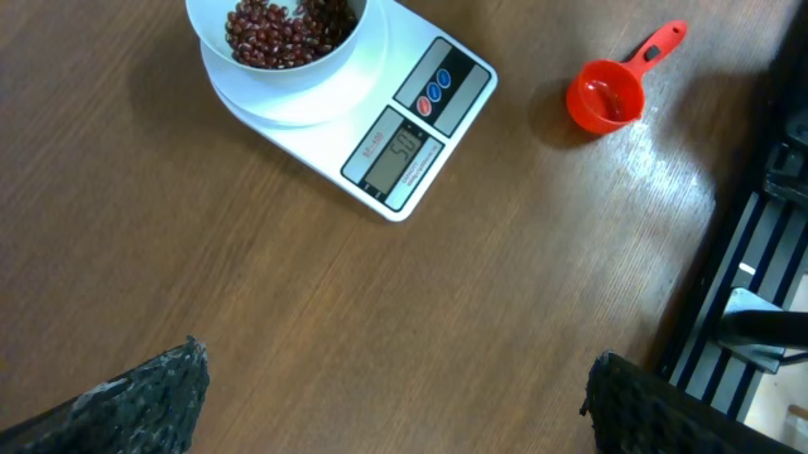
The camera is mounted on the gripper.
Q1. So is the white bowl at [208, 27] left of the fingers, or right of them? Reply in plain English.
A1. Aligning the TCP with the white bowl at [208, 27] requires a shift to the left.

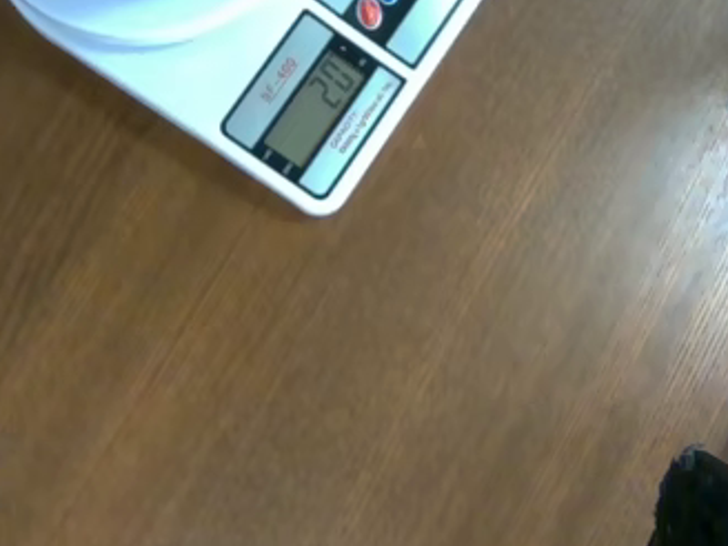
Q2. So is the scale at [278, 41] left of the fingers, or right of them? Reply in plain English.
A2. Aligning the TCP with the scale at [278, 41] requires a shift to the left.

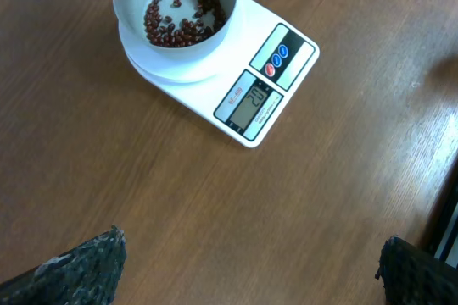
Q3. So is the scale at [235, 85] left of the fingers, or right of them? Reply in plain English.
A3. Aligning the TCP with the scale at [235, 85] requires a shift to the left.

